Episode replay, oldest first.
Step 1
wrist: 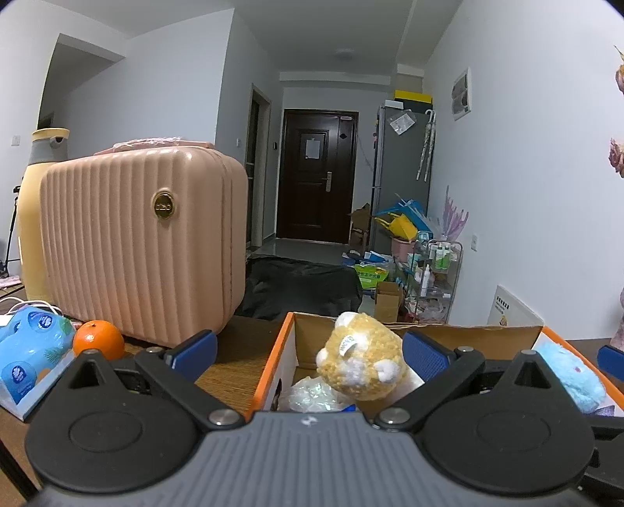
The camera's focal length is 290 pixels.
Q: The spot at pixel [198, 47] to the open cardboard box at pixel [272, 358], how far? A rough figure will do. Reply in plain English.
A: Somewhere around 307 centimetres.
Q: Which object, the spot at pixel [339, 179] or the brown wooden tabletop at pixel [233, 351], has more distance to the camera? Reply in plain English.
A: The spot at pixel [339, 179] is farther.
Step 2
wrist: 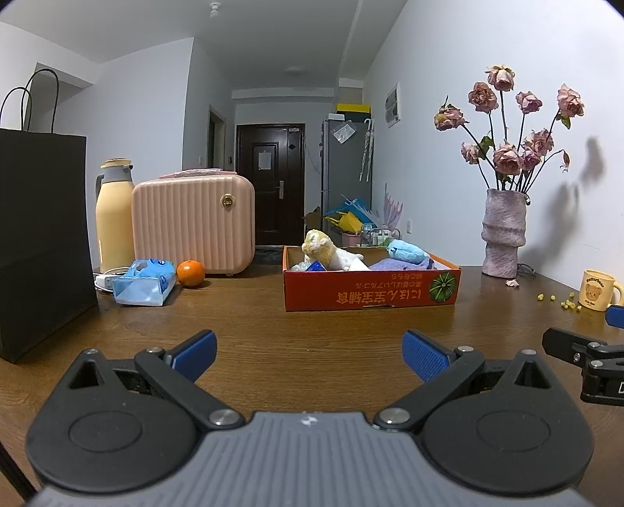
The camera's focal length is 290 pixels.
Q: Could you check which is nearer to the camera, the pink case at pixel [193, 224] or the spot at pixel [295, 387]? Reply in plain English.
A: The nearer one is the spot at pixel [295, 387].
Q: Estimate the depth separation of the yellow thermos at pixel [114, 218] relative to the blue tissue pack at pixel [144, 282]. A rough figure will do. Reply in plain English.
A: Looks like 16 centimetres.
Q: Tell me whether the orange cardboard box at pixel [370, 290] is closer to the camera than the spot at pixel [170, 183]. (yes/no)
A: Yes
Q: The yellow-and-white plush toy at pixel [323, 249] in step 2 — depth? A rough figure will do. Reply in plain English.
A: Its depth is about 56 centimetres.
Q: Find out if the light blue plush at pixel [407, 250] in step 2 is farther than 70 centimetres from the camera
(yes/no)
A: No
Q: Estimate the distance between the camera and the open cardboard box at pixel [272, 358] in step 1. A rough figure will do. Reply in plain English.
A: Around 22 centimetres.
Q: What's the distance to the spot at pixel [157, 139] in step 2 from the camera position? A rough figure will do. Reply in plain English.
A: About 255 centimetres.
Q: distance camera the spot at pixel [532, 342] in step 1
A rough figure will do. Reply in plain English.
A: Close to 29 centimetres.
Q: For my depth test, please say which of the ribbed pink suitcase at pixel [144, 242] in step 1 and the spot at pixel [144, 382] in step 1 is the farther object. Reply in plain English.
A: The ribbed pink suitcase at pixel [144, 242] in step 1, I'd say.
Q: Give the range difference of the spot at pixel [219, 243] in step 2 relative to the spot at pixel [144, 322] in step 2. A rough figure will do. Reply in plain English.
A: The spot at pixel [219, 243] in step 2 sits 24 centimetres further back.
